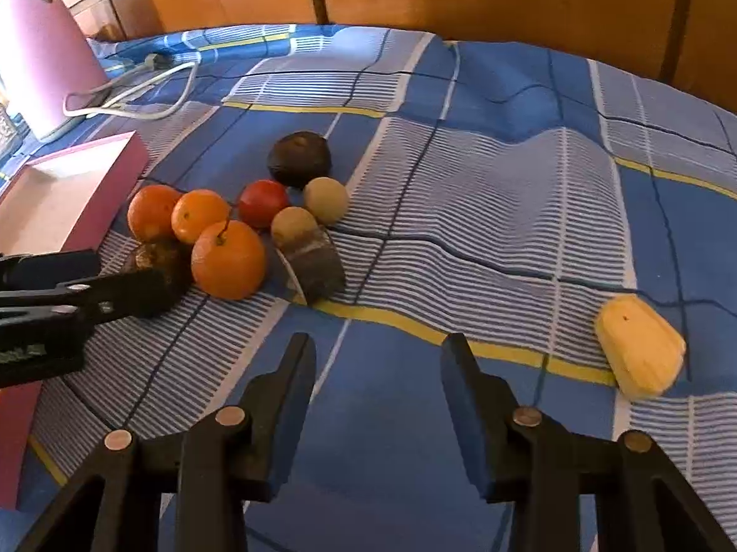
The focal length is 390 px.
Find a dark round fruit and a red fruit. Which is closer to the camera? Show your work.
Dark round fruit: at (299, 158), depth ≈ 23.5 cm
Red fruit: at (265, 197), depth ≈ 21.3 cm
Depths: 21.3 < 23.5
Closer: red fruit
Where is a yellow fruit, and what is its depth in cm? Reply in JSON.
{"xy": [644, 350], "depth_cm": 12.7}
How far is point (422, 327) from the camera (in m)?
0.170
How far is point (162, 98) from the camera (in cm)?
37.0
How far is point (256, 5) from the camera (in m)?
0.398
